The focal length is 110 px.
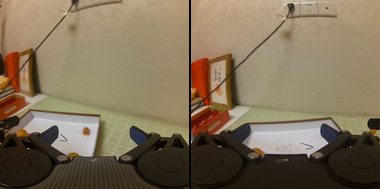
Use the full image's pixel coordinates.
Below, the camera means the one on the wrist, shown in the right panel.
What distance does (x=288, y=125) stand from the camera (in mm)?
396

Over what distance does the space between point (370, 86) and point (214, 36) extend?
1.06 meters

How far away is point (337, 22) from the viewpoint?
37.9 centimetres

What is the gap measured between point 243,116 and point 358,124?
55.4cm

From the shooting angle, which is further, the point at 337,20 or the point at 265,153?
the point at 337,20

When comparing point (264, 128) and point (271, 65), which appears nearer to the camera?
point (264, 128)

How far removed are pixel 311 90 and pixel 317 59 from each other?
156mm

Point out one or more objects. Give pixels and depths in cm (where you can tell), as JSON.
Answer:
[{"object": "black cable", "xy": [255, 50]}, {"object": "wall socket", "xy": [309, 8], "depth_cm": 39.1}, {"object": "shallow white box", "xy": [282, 135], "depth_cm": 38.1}, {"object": "red box", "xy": [207, 123]}]

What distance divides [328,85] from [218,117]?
531mm

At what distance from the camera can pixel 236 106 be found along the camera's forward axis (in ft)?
2.17

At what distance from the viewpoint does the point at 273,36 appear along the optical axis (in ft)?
1.63

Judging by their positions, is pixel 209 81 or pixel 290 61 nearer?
pixel 290 61

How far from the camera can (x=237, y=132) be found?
103mm

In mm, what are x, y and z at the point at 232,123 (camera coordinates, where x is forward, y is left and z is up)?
(462, 256, -136)

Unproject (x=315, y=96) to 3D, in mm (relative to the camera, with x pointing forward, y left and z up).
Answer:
(525, -147, -11)

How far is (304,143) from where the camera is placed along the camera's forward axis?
1.084ft

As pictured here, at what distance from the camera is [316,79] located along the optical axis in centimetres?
49.9

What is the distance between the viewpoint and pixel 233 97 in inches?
27.15
